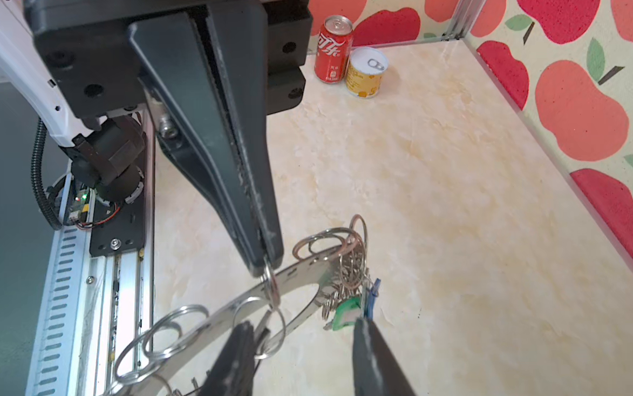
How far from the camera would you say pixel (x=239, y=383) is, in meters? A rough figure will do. 0.08
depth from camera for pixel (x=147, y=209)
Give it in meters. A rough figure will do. 0.55
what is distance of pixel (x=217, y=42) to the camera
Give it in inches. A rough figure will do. 4
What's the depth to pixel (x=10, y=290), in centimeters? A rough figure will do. 48
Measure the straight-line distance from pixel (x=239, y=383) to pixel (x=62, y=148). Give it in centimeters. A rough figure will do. 46
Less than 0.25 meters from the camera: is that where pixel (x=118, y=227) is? Nope
